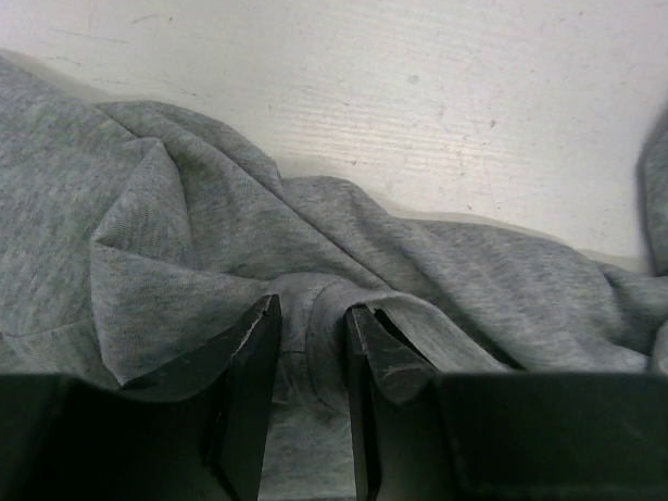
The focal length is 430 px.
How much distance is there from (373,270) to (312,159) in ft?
0.193

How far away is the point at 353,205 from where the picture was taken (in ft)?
0.544

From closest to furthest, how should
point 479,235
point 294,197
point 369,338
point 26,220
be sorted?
point 369,338
point 26,220
point 294,197
point 479,235

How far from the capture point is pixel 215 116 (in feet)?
0.599

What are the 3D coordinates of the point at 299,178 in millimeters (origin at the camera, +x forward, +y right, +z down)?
(168, -14, -28)

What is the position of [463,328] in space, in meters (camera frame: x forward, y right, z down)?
(0.167, 0.051, 0.031)

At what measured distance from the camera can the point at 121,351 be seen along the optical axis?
0.427 feet

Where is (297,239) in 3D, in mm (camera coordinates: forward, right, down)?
(157, -14, -4)

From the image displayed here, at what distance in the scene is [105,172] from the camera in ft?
0.472

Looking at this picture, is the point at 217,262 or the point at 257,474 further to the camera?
the point at 217,262

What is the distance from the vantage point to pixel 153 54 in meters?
0.176

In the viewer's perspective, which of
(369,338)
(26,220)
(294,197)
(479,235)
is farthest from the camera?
(479,235)

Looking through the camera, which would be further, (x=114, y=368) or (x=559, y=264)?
(x=559, y=264)

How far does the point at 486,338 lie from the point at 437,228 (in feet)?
0.165

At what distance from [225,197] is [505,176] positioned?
0.127m

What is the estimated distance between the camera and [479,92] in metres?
0.191

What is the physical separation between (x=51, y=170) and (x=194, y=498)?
12.2cm

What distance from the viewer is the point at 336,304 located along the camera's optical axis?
5.48 inches

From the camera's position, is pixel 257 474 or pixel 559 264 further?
pixel 559 264

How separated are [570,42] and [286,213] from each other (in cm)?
15.0

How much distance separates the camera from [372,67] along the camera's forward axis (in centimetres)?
18.5

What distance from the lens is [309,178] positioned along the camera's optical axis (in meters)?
0.168

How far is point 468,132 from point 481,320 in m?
0.086
